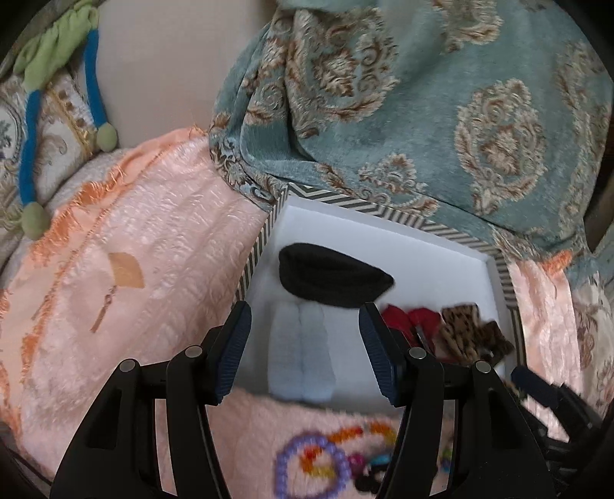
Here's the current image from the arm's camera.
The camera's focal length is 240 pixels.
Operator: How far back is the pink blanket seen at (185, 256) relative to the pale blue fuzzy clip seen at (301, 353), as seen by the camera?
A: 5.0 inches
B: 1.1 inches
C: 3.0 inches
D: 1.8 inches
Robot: C
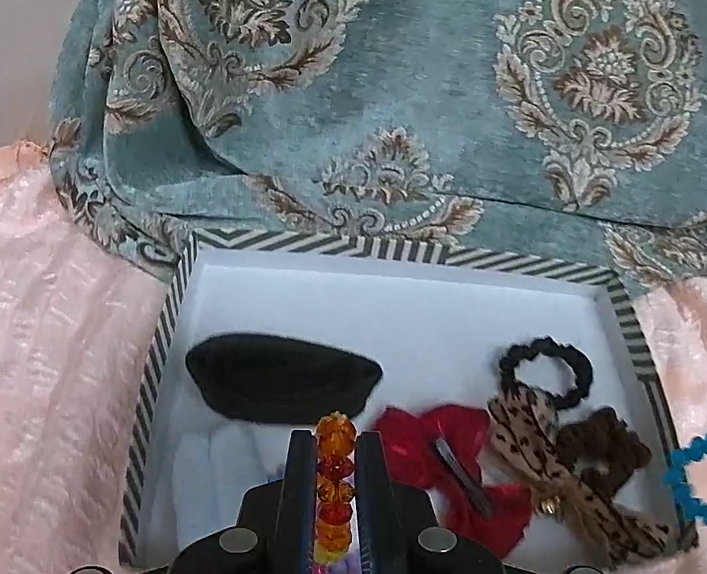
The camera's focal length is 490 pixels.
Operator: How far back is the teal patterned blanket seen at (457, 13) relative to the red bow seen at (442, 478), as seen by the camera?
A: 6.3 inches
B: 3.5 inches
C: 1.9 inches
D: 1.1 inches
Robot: B
